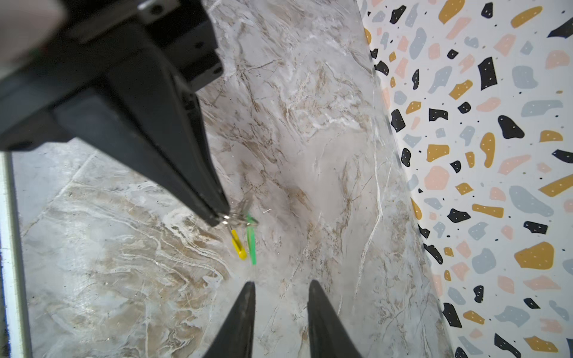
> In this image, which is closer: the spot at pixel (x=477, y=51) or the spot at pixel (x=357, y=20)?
The spot at pixel (x=477, y=51).
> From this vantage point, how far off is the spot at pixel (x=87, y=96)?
7.5 centimeters.
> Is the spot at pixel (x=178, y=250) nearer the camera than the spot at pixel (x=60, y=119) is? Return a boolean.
False
